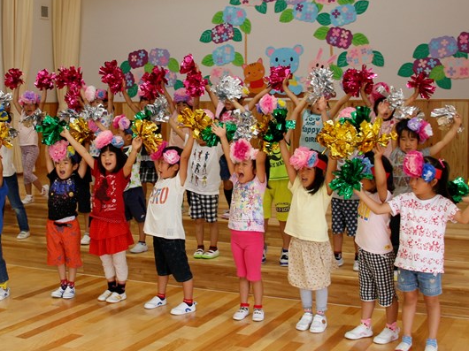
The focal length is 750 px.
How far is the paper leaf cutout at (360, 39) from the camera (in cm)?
846.9
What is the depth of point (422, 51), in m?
8.156
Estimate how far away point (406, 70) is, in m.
8.242
